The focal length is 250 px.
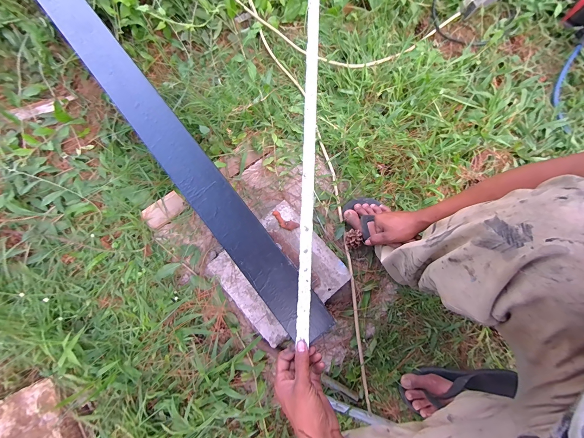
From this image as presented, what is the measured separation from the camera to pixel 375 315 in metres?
0.623

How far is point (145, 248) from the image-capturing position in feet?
2.110

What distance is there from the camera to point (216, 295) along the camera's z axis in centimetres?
59.8

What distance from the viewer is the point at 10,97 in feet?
2.447

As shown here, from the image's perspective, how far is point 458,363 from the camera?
608mm

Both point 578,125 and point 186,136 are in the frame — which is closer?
point 186,136

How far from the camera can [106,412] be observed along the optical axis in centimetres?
54.3

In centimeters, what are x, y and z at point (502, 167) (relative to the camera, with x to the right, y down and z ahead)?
(59.2, -14.6, 69.6)

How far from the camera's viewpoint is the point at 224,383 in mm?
551

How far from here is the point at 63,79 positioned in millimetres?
803

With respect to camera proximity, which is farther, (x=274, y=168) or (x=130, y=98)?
(x=274, y=168)

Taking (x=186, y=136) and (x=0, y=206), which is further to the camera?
(x=0, y=206)

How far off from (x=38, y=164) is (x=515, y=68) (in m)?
1.406

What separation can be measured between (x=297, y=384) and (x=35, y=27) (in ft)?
4.352

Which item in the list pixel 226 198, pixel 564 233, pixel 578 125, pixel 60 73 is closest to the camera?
pixel 564 233

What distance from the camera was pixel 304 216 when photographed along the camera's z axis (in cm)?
44.7

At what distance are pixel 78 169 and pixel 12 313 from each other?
0.387 meters

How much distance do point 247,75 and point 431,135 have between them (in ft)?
1.763

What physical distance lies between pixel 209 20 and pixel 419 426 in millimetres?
1145

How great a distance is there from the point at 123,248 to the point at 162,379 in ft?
1.128

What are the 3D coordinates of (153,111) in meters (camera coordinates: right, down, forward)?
(-0.261, -0.204, 0.468)

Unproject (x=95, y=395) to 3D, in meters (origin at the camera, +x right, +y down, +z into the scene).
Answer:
(-0.442, 0.398, 0.559)

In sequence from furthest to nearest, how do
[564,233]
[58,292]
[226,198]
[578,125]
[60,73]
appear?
[60,73] → [578,125] → [58,292] → [226,198] → [564,233]
